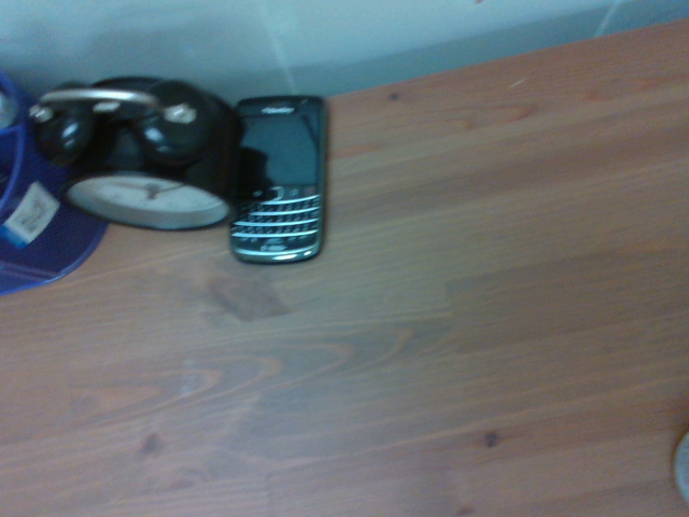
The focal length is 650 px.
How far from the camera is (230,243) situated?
444mm

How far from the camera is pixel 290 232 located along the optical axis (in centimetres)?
43.8

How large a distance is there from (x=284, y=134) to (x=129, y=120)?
0.383 ft

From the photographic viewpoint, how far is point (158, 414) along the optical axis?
43.7 centimetres

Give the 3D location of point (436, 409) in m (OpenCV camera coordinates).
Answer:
(0.058, 0.101, 0.422)

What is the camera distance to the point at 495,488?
412 millimetres

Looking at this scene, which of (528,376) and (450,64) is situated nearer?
(528,376)

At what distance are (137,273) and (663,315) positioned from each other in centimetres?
34.7

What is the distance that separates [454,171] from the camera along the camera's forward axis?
1.454 feet

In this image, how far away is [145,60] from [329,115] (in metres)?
0.137

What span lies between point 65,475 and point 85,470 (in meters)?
0.014

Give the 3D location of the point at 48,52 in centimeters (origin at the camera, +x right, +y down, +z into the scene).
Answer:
(-20.0, -13.5, 44.3)

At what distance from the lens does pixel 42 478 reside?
1.433ft

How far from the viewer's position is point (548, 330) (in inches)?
16.63

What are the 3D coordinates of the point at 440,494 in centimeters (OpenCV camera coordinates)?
(6.0, 15.3, 41.4)

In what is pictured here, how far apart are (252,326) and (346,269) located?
0.074 meters

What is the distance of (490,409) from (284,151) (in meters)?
0.219

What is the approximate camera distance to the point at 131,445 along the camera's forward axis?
435mm

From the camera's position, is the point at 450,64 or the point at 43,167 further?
the point at 450,64

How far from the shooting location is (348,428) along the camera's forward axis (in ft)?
1.396
